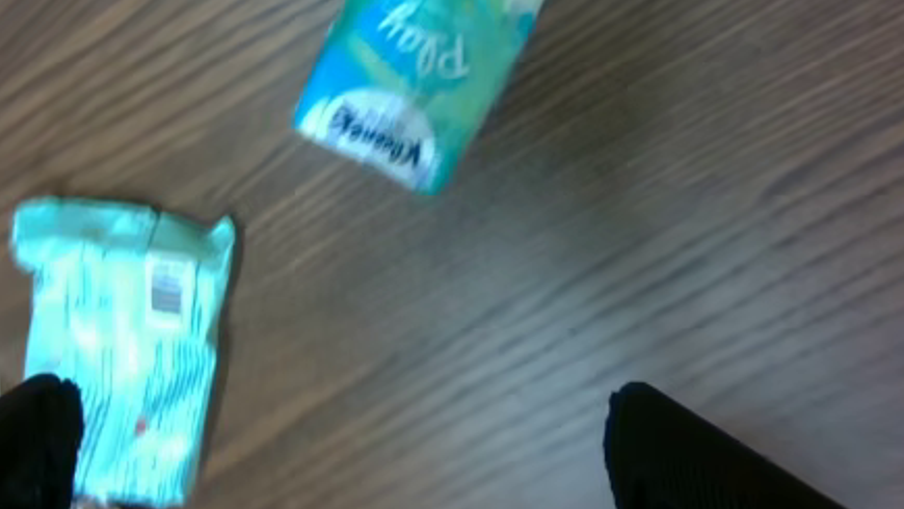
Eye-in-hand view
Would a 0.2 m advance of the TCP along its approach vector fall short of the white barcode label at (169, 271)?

nope

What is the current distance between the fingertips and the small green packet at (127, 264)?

0.165 m.

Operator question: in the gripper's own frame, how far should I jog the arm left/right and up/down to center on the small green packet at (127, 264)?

Aligning the claw with the small green packet at (127, 264) in the end effector's frame takes 0.082 m to the left and 0.060 m down.

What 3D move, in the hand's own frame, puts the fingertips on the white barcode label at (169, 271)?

The gripper should go 0.067 m to the left, 0.062 m down and 0.130 m forward.

